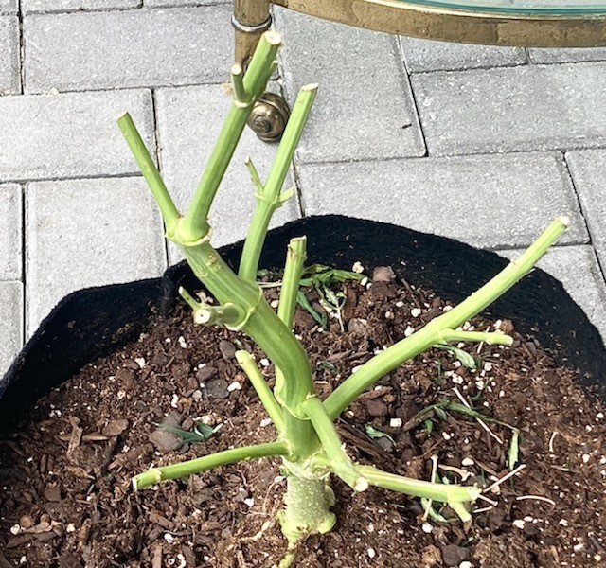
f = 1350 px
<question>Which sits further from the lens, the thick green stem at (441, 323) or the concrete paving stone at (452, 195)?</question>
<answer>the concrete paving stone</answer>
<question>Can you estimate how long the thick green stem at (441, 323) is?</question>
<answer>6.1 inches</answer>
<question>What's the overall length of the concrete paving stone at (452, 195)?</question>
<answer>9.5 inches</answer>
